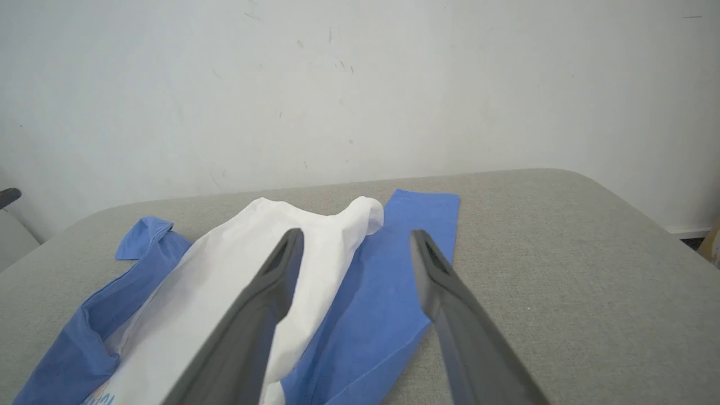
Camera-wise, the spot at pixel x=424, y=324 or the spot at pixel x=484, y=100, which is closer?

The spot at pixel x=424, y=324

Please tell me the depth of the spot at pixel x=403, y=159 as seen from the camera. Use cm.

Roughly 66.4 cm

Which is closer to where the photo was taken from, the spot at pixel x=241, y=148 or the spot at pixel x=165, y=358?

The spot at pixel x=165, y=358

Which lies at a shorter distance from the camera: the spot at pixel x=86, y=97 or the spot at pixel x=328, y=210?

The spot at pixel x=328, y=210

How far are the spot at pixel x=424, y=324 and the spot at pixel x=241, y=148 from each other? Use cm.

Roughly 62.2 cm

